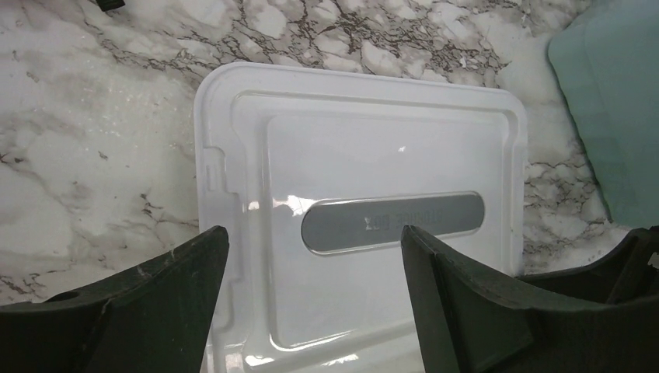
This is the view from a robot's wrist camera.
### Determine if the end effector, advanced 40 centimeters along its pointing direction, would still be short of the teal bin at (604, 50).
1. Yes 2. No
2

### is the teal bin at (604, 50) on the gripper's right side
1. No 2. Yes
2

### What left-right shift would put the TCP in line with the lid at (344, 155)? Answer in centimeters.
right: 1.7 centimeters

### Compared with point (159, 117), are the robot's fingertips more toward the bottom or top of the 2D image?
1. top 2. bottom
2

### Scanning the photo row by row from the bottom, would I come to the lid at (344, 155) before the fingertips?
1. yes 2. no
2

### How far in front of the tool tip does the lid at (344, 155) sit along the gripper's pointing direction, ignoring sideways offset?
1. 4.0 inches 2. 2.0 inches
1

